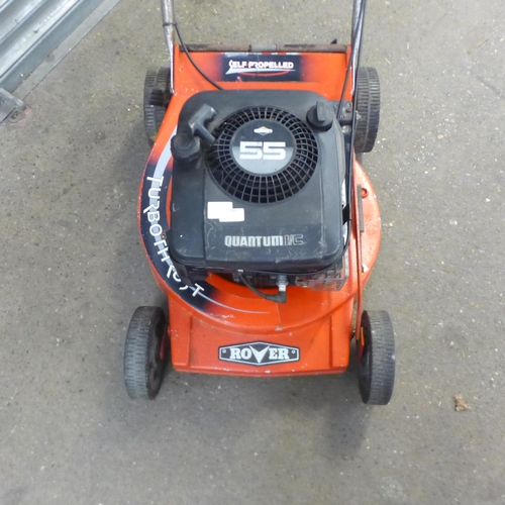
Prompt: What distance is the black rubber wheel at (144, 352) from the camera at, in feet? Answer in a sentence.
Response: In camera coordinates, the black rubber wheel at (144, 352) has a depth of 5.0 feet.

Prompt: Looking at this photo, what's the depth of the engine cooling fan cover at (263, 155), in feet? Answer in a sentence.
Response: The engine cooling fan cover at (263, 155) lies at roughly 4.1 feet from the camera.

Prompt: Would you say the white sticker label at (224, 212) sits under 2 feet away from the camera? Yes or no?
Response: no

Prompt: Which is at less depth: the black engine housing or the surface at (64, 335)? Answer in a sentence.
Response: Between the black engine housing and the surface at (64, 335), the one closer to the camera is the black engine housing.

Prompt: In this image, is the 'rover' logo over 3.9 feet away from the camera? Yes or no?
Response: yes

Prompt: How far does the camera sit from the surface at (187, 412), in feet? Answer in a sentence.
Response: The z-distance from the camera to the surface at (187, 412) is 5.5 feet.

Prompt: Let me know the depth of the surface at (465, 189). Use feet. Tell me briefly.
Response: The surface at (465, 189) is at a depth of 6.0 feet.

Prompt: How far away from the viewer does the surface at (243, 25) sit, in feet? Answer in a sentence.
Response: From where the picture was taken, the surface at (243, 25) is about 6.5 feet away.

